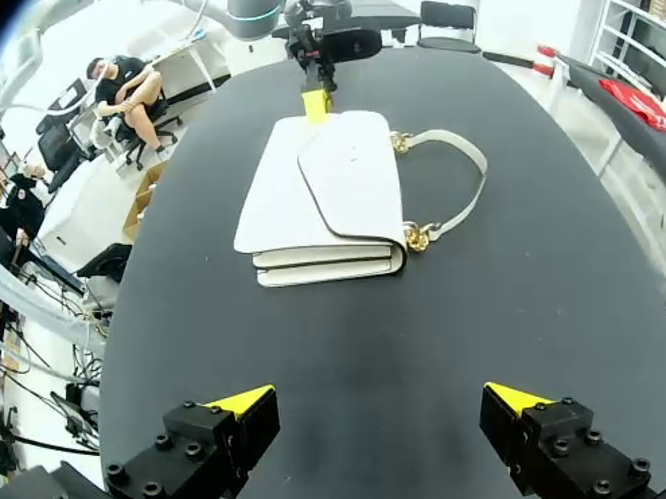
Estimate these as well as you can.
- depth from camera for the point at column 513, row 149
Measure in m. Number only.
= 0.325
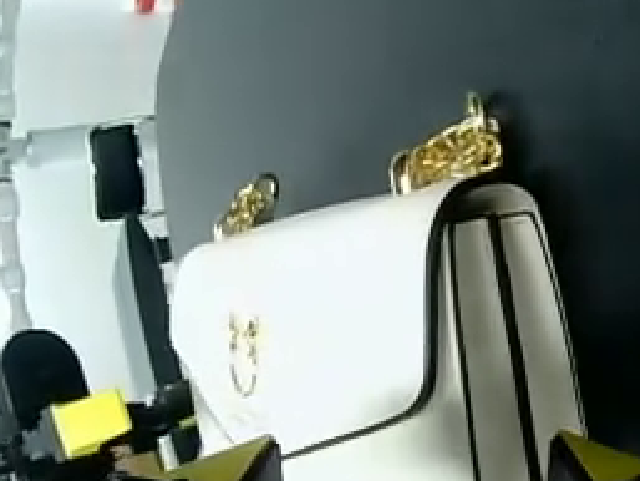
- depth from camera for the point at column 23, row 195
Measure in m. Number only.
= 2.677
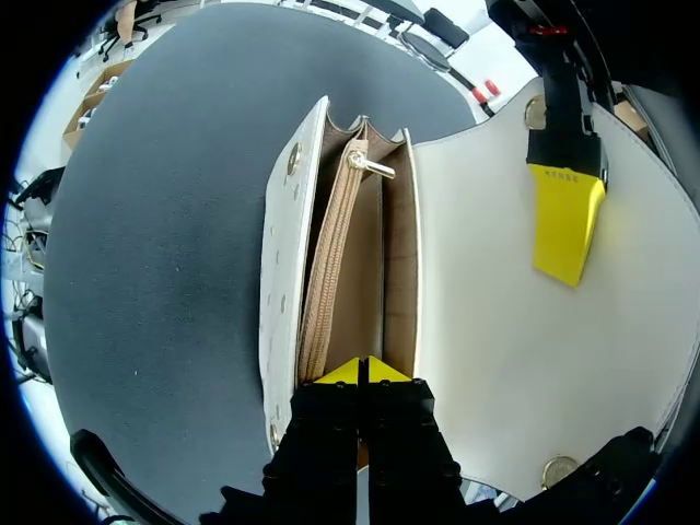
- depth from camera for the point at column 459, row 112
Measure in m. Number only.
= 0.414
